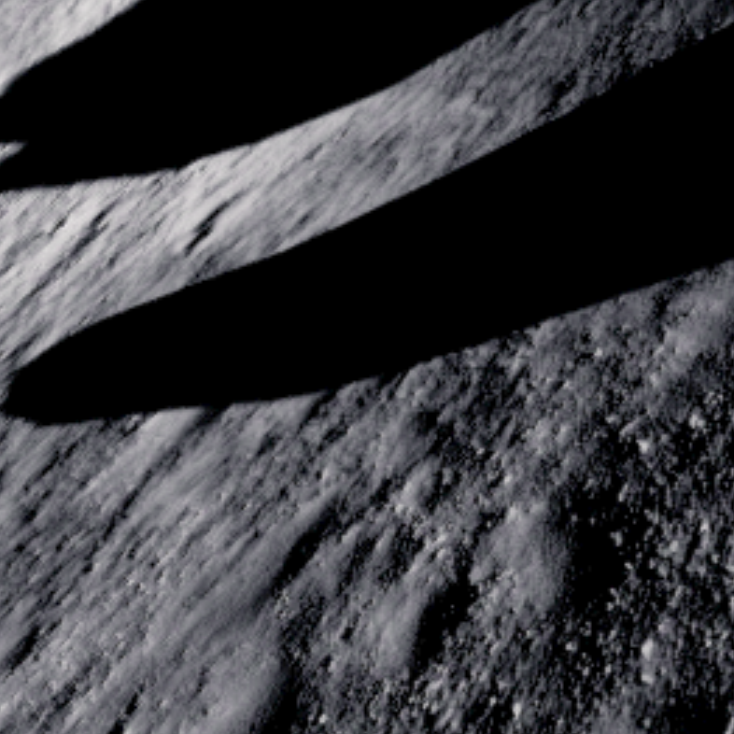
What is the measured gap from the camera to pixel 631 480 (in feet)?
16.5

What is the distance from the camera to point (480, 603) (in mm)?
5125

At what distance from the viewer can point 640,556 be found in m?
4.51

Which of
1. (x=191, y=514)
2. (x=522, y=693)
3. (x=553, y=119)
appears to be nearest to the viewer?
(x=522, y=693)

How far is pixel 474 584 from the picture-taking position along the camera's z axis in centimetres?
530

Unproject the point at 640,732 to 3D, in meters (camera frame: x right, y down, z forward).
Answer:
(1.17, 1.57, 3.64)

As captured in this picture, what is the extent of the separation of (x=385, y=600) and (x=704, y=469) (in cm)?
223

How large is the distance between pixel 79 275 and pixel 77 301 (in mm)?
1427

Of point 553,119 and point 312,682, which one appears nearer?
point 312,682

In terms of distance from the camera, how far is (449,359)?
26.2ft

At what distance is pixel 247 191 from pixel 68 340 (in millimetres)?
4223

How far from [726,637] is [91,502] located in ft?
26.9

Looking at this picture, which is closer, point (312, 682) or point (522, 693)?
point (522, 693)

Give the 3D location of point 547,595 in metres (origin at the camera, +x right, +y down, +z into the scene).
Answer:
(1.00, 1.26, 4.79)

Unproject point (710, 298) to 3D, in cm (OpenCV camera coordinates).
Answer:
(240, -48, 593)

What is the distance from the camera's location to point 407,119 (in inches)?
628

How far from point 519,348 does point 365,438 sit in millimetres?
1564

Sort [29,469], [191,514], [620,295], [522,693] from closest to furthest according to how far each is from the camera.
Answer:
[522,693], [620,295], [191,514], [29,469]

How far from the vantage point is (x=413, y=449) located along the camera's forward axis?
23.4ft

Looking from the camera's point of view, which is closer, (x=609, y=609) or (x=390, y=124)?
(x=609, y=609)

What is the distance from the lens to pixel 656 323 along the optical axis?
6.15m

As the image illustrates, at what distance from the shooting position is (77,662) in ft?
25.5

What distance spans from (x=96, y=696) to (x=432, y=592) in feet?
9.92
